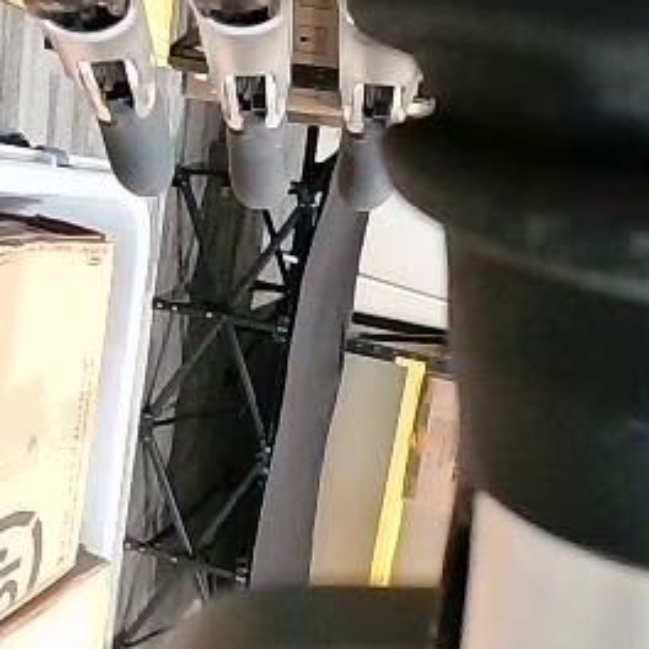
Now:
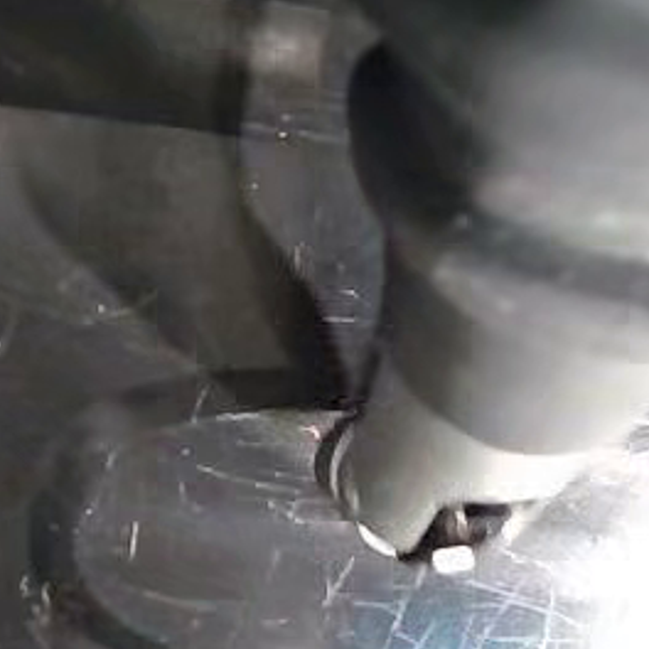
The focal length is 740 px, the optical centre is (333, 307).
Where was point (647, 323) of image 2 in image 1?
moved
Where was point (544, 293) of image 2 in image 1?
moved
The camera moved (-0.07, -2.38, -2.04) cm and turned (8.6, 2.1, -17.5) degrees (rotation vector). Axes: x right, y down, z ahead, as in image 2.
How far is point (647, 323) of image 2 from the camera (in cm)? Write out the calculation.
Match in image 1: it moved, so can't triangulate
Depth by eye ≈ 6.2 cm
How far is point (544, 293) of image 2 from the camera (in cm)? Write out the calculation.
Match in image 1: it moved, so can't triangulate
Depth by eye ≈ 6.3 cm
